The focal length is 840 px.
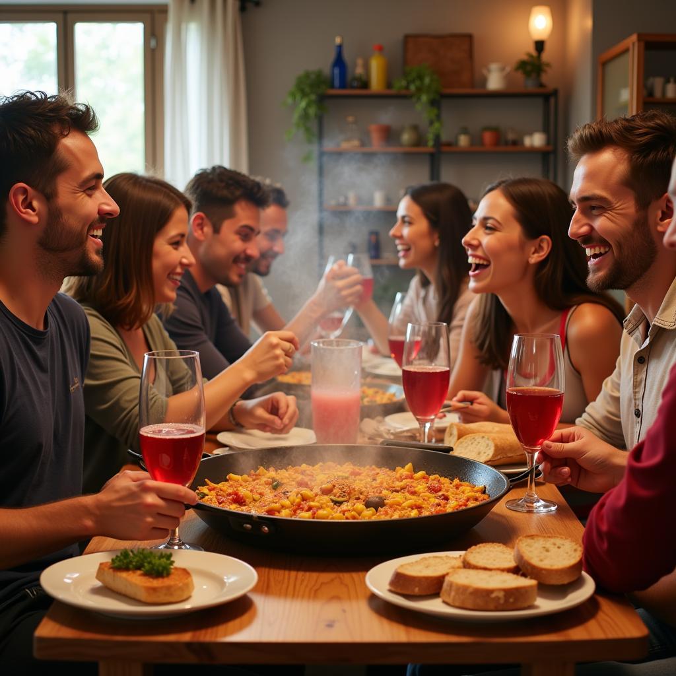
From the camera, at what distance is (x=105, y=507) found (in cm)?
116

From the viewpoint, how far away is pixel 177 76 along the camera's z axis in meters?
6.56

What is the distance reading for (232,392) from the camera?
1.98m

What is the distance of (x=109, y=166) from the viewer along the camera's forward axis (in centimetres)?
694

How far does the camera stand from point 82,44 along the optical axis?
6809 mm

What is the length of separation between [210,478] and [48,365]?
0.44 meters

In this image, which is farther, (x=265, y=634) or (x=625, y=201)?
(x=625, y=201)

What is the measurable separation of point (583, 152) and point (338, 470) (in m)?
1.01

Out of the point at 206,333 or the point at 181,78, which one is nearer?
the point at 206,333

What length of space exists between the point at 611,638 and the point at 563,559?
5.4 inches

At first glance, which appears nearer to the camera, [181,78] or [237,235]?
[237,235]

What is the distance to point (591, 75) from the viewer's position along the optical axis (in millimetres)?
6008

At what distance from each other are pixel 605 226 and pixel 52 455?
4.20 ft

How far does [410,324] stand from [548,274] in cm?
89

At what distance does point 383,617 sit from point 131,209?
63.6 inches

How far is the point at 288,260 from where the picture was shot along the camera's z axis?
716cm

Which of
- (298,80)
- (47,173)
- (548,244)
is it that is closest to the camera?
(47,173)

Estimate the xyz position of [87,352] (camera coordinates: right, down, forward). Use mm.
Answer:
(-569, 34, 1897)

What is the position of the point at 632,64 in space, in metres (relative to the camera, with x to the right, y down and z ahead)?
(1.89, -1.75, 5.34)

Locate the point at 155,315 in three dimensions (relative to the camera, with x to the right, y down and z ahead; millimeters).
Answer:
(-552, -69, 2527)

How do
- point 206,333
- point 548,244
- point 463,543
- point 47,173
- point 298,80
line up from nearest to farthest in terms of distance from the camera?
1. point 463,543
2. point 47,173
3. point 548,244
4. point 206,333
5. point 298,80

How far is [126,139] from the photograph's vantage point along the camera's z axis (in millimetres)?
6914

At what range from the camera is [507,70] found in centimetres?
657
